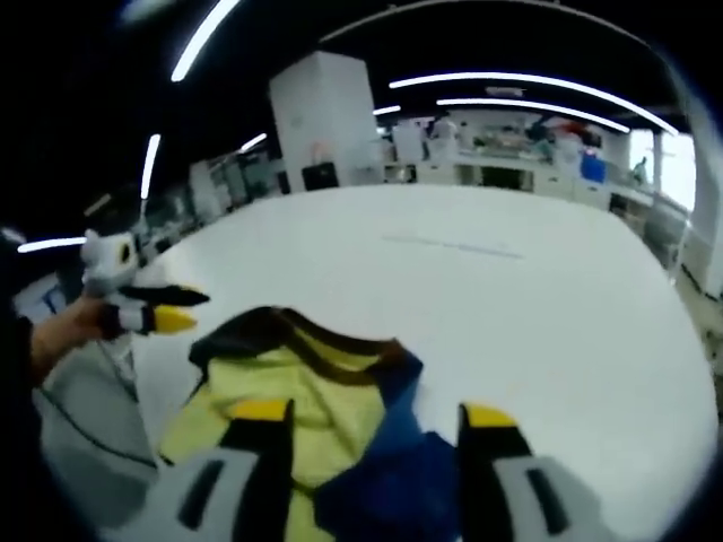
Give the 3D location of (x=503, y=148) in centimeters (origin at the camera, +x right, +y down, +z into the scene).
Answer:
(202.3, -220.3, 272.4)

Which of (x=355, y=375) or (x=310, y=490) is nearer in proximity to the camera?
(x=310, y=490)

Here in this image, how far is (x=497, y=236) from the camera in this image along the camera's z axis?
44.1 cm

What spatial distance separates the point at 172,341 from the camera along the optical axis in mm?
321

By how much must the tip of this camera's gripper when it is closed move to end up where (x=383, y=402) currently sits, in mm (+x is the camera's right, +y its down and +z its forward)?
(0, 42, 67)

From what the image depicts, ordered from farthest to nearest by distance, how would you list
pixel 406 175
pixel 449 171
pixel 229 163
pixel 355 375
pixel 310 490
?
pixel 229 163, pixel 406 175, pixel 449 171, pixel 355 375, pixel 310 490

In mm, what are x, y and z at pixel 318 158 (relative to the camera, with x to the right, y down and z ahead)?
(-618, -1572, 2424)

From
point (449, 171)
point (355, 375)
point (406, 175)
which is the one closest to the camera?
point (355, 375)

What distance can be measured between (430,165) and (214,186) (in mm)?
5025

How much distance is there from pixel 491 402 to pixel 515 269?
247 mm

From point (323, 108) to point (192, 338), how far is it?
283.9cm

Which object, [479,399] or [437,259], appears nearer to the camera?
[479,399]

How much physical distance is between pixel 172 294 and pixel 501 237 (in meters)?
0.575

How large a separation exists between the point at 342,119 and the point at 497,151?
2.298 metres

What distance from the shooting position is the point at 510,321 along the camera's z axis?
24.9 cm

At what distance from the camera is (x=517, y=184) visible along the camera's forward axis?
2450 mm

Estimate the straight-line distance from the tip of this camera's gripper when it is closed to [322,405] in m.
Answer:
0.093

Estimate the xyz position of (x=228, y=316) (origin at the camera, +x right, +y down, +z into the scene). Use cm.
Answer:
(-24.5, 4.2, 35.7)

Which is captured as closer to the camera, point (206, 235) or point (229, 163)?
point (206, 235)

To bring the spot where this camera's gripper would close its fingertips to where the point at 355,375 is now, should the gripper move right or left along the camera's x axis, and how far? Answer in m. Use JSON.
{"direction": "left", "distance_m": 0.026}

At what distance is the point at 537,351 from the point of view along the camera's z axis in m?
0.203

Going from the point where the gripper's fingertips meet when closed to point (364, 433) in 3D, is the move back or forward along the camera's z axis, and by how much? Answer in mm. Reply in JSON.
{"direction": "forward", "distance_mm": 32}

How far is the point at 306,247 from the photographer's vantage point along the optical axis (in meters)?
0.544

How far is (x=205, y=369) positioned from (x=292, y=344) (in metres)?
0.117

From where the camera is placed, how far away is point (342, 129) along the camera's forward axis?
2.342 meters

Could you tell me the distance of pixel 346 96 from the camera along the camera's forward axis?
7.225 ft

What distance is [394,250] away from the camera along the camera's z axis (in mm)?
453
